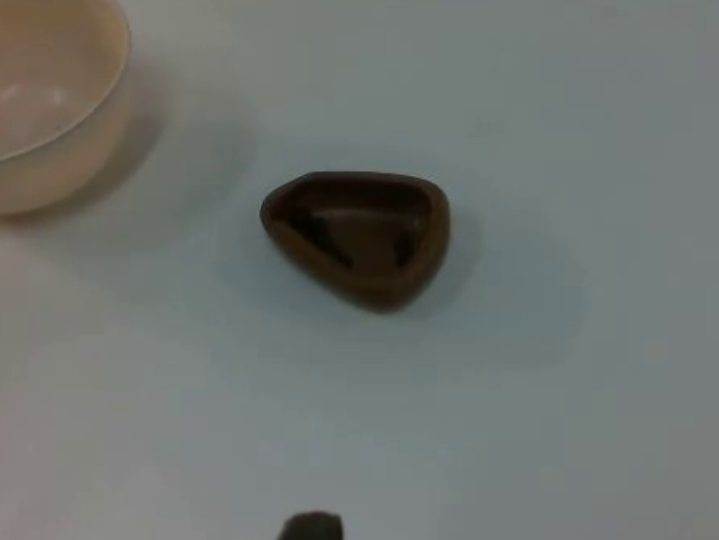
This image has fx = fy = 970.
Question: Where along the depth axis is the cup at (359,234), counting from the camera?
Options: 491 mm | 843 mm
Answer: 491 mm

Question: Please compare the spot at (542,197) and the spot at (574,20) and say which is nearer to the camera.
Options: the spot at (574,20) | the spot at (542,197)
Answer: the spot at (542,197)

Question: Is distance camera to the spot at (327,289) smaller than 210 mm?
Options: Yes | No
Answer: No

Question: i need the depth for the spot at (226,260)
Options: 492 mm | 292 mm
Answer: 492 mm

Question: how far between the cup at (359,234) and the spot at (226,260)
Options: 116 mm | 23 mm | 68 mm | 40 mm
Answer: 68 mm

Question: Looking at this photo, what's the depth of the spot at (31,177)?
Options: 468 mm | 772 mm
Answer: 468 mm

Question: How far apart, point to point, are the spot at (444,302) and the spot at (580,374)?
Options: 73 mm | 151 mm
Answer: 73 mm

